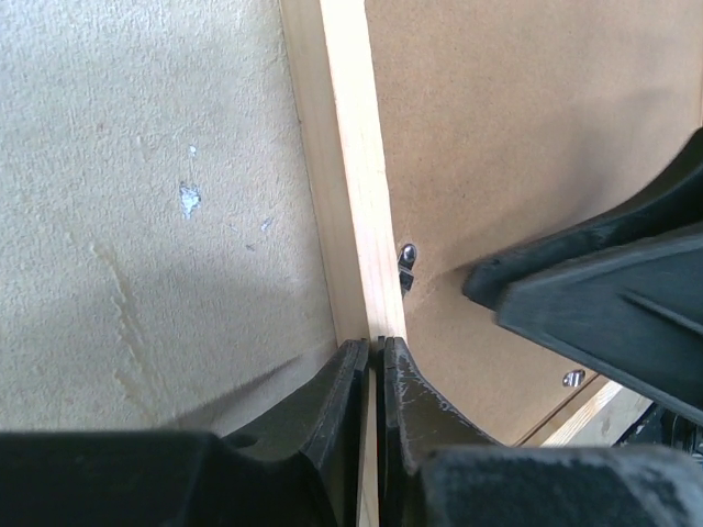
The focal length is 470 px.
Prompt: which is deeper the spot at pixel (305, 397) or the spot at pixel (198, 276)
Response: The spot at pixel (198, 276).

Prompt: which is deeper the spot at pixel (49, 374) or the spot at pixel (573, 83)
Response: The spot at pixel (573, 83).

Prompt: which is deeper the spot at pixel (538, 357) or the spot at pixel (482, 113)
Response: The spot at pixel (538, 357).

Prompt: quick q: the spot at pixel (493, 351) under 500 mm from the cam? Reply YES or NO.
Response: YES.

Prompt: Determine the distance from the spot at pixel (573, 83) to the spot at pixel (493, 351). Use mm.
Response: 136 mm.

